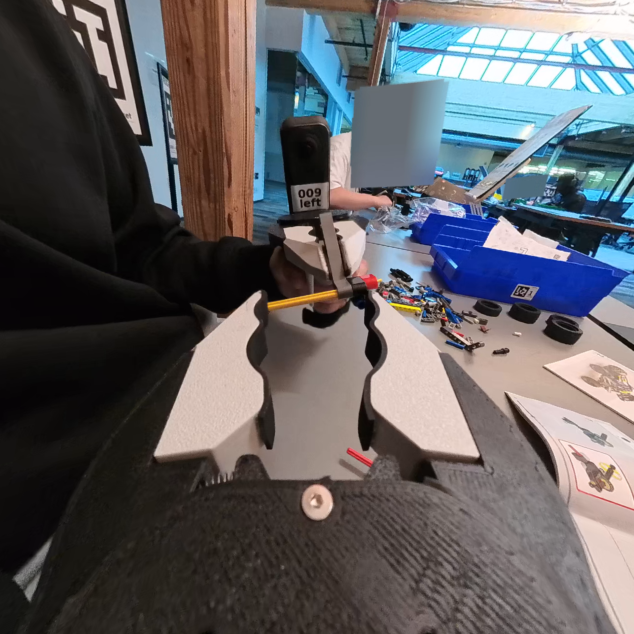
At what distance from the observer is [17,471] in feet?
0.540

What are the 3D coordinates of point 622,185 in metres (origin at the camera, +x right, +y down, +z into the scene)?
(3.946, -1.701, 3.438)

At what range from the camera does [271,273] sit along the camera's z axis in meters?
0.303

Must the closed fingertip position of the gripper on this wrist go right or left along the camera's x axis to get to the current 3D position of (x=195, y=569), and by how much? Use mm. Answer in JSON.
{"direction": "left", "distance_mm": 19}

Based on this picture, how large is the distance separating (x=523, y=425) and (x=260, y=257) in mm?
330

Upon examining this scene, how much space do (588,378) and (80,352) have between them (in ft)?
1.826

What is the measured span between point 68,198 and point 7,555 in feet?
0.792

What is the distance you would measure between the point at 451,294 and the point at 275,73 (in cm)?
590.0

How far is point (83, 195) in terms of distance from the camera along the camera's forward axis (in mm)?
222

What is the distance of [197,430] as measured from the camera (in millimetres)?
66

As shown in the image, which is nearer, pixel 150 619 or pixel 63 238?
pixel 150 619

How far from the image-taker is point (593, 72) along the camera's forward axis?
4522 mm

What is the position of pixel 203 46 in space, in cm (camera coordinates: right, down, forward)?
(-27.7, -66.2, 65.0)

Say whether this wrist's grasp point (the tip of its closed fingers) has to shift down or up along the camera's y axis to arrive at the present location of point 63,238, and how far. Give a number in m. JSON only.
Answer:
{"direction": "up", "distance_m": 0.047}

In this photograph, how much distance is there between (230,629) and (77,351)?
0.230 metres

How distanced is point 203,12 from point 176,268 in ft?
2.405

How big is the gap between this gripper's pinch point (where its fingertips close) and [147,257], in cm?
25.3

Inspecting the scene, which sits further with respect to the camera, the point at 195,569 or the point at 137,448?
the point at 137,448

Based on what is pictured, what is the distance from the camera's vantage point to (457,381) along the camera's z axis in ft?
0.262

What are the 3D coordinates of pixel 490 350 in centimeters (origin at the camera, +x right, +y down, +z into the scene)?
(24.8, 4.8, 38.0)

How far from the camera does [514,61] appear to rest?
4731 millimetres

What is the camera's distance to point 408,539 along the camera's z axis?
0.045 m

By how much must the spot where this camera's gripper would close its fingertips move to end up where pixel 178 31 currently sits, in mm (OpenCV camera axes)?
(-338, -681, 496)

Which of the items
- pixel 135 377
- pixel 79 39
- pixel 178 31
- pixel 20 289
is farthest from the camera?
pixel 178 31

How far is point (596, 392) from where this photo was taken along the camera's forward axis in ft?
1.073

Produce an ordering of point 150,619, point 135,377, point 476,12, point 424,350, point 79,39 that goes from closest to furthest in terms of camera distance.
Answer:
point 150,619, point 424,350, point 135,377, point 79,39, point 476,12
